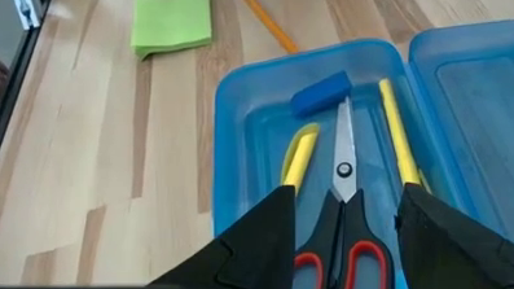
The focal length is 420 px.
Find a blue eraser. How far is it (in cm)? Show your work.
Location: (319, 93)
Edge pixels: (293, 111), (350, 82)
Apparent size = √((350 − 293)² + (111 − 82)²) = 64 px
Actual size ≈ 5.0 cm
Depth = focal length × actual size ÷ apparent size = 420 × 5.0 ÷ 64 = 32.8 cm
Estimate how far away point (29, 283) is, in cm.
29.6
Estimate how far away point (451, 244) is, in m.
0.073
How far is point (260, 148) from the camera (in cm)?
32.5
